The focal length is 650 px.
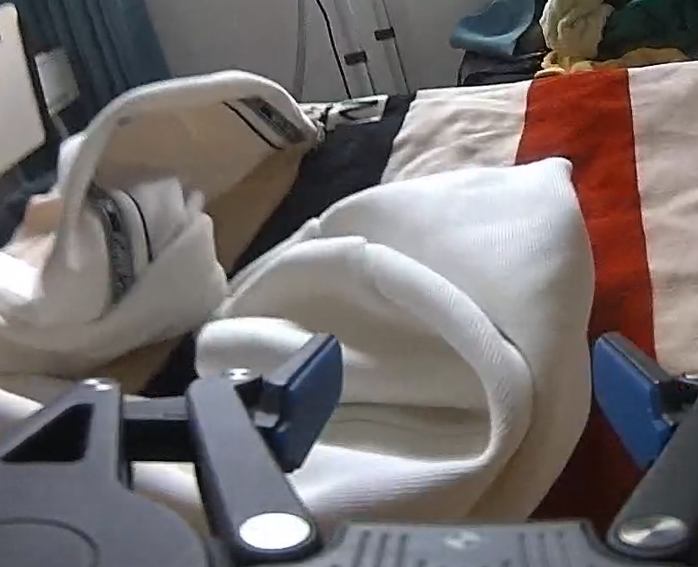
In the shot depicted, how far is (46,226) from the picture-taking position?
2.056 feet

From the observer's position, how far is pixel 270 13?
1709 mm

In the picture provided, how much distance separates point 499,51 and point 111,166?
107.8 centimetres

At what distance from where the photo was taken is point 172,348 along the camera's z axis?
39.0 centimetres

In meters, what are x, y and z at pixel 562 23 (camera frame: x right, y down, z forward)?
(0.388, -0.480, 1.079)

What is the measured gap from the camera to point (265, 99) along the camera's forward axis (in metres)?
0.52

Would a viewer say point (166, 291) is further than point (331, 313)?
Yes

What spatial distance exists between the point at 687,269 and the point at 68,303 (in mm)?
345

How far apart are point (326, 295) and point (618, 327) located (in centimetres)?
16.1

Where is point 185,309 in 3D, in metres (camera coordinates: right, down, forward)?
(-0.095, 0.016, 0.370)

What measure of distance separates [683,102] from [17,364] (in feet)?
1.68

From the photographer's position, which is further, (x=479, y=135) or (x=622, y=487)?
(x=479, y=135)

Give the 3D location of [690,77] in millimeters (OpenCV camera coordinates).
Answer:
(282, -168, 462)

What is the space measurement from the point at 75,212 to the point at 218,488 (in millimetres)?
311

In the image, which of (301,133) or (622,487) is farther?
(301,133)

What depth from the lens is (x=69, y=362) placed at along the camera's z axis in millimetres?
360

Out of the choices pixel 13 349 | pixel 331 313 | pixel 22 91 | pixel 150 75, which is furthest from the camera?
pixel 150 75

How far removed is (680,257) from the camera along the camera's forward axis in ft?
1.07

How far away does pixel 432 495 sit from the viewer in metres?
0.16

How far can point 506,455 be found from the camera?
164 millimetres

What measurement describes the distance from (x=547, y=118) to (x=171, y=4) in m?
1.62

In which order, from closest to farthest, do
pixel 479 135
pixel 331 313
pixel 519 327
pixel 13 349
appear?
pixel 519 327
pixel 331 313
pixel 13 349
pixel 479 135

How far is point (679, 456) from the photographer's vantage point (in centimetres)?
6.9
